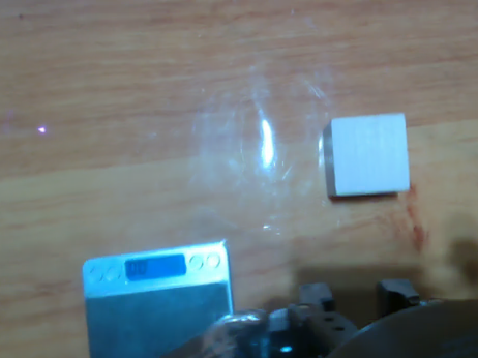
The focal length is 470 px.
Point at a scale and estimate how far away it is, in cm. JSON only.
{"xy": [156, 291], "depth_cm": 34.0}
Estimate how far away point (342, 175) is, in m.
0.307
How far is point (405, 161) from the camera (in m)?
0.308
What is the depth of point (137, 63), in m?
0.360
